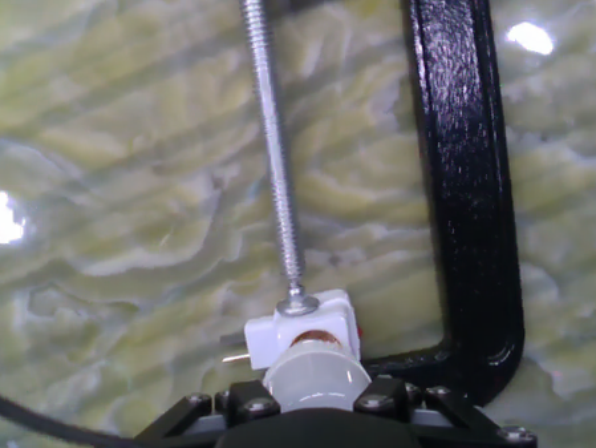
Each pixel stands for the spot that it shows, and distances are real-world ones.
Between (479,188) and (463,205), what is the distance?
0.013 metres

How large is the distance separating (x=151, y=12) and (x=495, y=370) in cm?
27.9

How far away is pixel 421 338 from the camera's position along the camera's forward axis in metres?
0.357

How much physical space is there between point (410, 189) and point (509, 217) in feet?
0.185

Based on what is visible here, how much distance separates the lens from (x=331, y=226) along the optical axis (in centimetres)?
34.8

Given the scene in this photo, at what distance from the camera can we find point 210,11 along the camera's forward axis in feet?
1.087

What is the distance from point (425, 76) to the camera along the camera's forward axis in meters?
0.318

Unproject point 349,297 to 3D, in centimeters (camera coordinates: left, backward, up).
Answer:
(-3.1, -35.5, -4.3)

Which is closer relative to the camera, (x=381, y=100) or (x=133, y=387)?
(x=381, y=100)

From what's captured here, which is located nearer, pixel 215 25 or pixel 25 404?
pixel 215 25

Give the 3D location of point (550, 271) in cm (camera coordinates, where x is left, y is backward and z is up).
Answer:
(-14.8, -34.6, -2.8)

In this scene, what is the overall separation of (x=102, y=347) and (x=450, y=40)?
0.267m

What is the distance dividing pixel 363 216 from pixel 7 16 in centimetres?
22.5

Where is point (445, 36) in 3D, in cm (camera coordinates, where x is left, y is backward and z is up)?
(-7.8, -31.4, 9.9)

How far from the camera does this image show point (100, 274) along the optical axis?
0.360 m

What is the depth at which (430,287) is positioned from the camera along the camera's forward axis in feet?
1.154

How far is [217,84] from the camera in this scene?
0.338 metres

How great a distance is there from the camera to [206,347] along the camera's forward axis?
14.34 inches

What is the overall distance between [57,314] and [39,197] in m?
0.070

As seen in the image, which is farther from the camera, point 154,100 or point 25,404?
point 25,404

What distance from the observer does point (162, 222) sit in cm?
35.3
